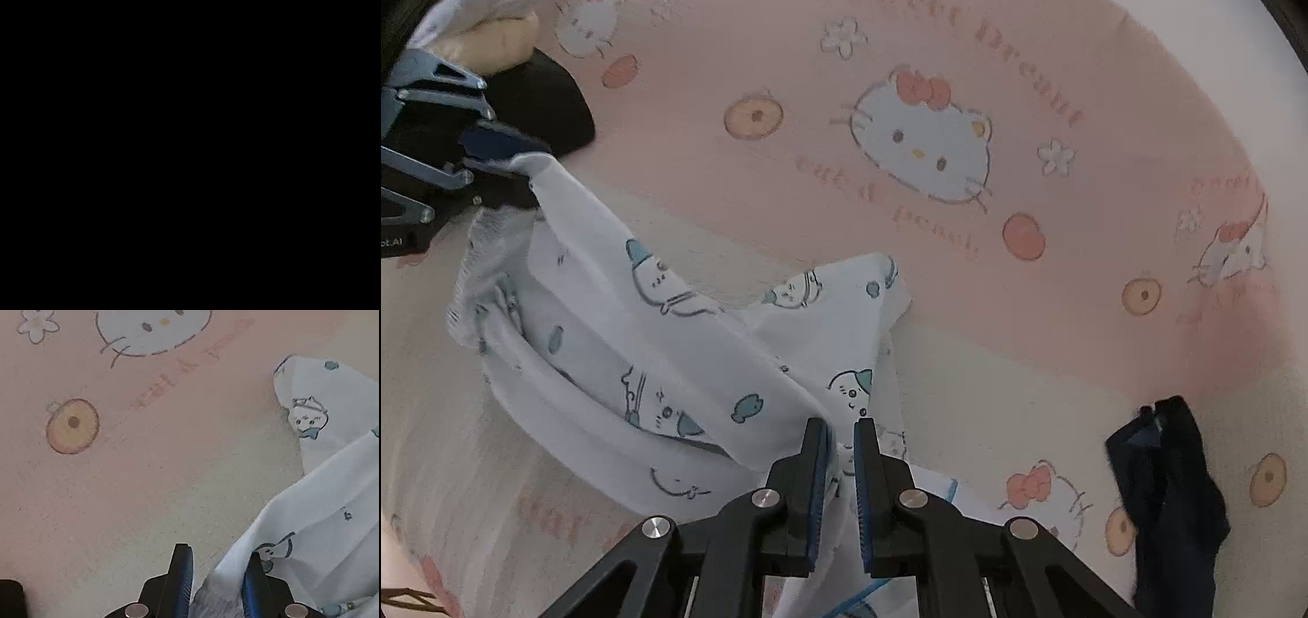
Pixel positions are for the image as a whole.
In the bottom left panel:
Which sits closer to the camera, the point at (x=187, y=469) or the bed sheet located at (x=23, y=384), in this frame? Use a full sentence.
Between the point at (x=187, y=469) and the bed sheet located at (x=23, y=384), the one more in the foreground is the point at (x=187, y=469).
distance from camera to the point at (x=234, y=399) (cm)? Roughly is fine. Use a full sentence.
The range from the camera to the point at (x=234, y=399) is 31 centimetres.
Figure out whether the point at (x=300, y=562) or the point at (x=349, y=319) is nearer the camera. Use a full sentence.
For the point at (x=349, y=319) versus the point at (x=300, y=562), closer to the camera is the point at (x=300, y=562).
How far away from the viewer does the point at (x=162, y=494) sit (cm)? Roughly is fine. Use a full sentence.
From the lens, the point at (x=162, y=494) is about 27 centimetres away.
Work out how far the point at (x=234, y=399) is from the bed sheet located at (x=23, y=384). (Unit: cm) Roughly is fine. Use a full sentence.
The actual distance between the point at (x=234, y=399) and the bed sheet located at (x=23, y=384) is close to 25 centimetres.
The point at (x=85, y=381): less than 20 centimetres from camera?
no
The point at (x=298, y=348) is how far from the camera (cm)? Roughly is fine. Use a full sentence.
Looking through the camera, the point at (x=298, y=348) is about 34 centimetres away.
